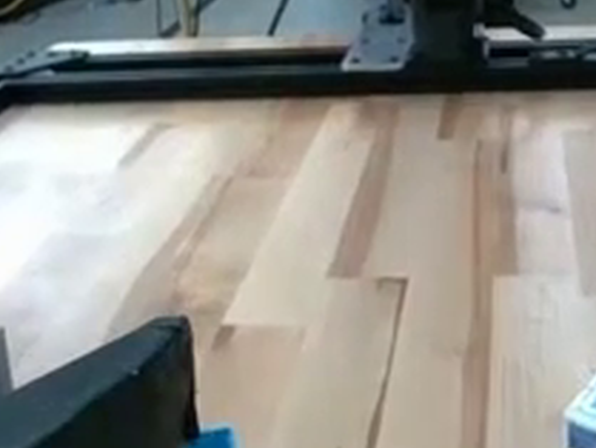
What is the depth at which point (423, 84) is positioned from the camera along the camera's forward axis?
72.5 cm

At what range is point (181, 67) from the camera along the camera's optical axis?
819mm

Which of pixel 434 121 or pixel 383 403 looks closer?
pixel 383 403

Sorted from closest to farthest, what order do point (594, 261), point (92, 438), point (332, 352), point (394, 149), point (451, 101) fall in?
point (92, 438) < point (332, 352) < point (594, 261) < point (394, 149) < point (451, 101)

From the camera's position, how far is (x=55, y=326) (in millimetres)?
486

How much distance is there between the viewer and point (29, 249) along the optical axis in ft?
1.85

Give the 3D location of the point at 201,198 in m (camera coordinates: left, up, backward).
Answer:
(0.058, 0.016, -0.598)

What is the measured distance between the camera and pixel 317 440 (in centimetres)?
37.9

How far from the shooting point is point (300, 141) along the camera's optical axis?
668 millimetres

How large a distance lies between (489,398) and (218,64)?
1.629ft

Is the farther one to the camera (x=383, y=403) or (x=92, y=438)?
(x=383, y=403)

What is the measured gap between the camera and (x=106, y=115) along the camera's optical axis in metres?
0.76

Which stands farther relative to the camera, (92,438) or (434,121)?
(434,121)

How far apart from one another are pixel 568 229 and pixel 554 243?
18 millimetres

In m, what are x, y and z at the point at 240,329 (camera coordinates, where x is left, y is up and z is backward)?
(0.026, -0.051, -0.460)

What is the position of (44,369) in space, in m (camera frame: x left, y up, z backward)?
(0.115, -0.067, -0.454)

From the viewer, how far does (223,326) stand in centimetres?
46.5

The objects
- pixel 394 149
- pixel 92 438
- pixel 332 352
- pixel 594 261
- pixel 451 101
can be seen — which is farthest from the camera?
pixel 451 101

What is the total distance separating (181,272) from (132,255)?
1.54 inches

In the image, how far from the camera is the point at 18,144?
72.3cm

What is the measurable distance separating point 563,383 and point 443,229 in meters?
0.15

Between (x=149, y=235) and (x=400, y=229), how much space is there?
5.81 inches

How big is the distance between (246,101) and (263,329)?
33.4 centimetres
